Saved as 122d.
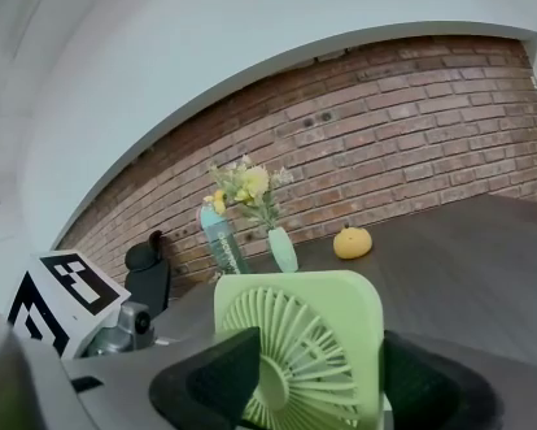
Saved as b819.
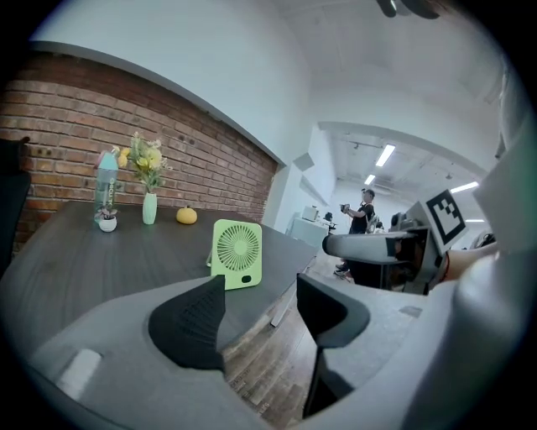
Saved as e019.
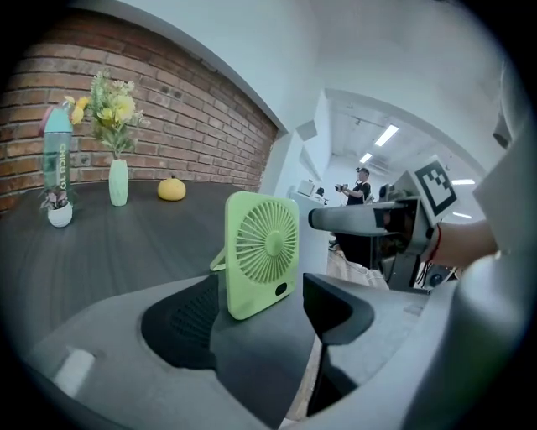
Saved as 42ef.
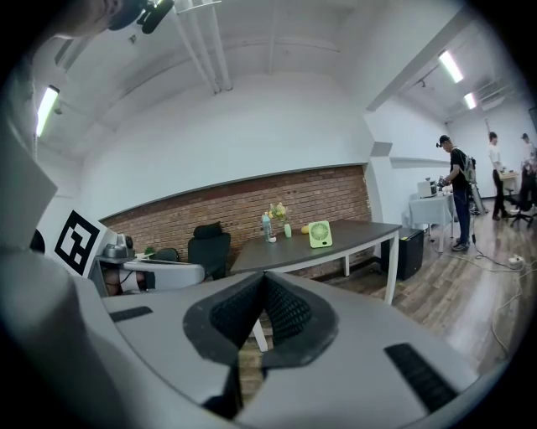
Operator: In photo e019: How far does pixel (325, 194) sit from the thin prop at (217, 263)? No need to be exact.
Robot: Measured in 3D, the distance from the thin prop at (217, 263) to pixel (325, 194) is 216 inches.
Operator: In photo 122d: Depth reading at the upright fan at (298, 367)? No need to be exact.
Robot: Relative to the camera, the upright fan at (298, 367) sits at a depth of 3 inches.
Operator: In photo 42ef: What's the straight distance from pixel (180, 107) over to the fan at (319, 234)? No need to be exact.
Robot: Straight-line distance, pixel (180, 107) to the fan at (319, 234): 90 inches.
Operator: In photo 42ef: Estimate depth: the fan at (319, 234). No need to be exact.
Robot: The z-distance from the camera to the fan at (319, 234) is 30 inches.
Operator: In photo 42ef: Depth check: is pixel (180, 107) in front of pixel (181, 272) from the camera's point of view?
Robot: No
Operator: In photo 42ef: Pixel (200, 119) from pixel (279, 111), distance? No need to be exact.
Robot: The real-world distance between pixel (200, 119) and pixel (279, 111) is approximately 39 inches.
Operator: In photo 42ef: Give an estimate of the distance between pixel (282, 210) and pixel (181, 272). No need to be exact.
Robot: The distance of pixel (282, 210) from pixel (181, 272) is about 42 inches.
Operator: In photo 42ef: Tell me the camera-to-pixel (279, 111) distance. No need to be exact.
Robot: The distance from the camera to pixel (279, 111) is 52 inches.
